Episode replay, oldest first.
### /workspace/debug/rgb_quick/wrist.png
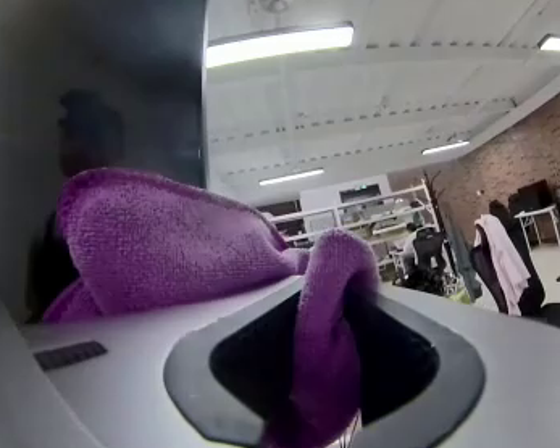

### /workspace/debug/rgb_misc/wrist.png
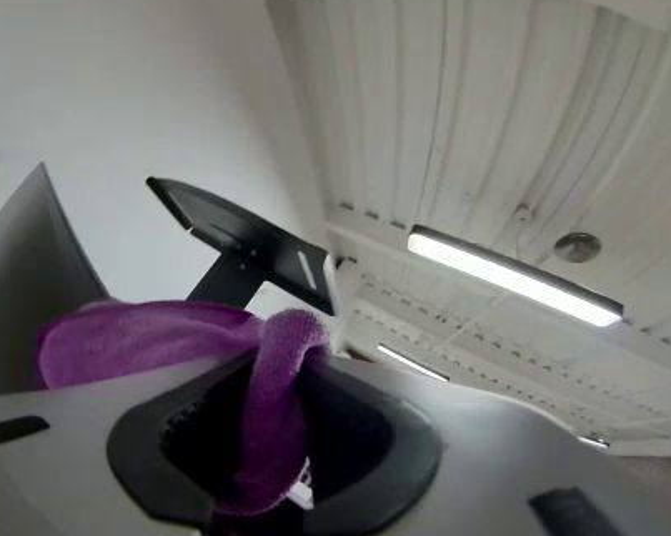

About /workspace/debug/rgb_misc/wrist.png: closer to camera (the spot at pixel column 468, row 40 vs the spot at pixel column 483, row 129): the spot at pixel column 468, row 40
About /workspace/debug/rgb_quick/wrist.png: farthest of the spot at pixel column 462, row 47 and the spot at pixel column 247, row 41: the spot at pixel column 462, row 47
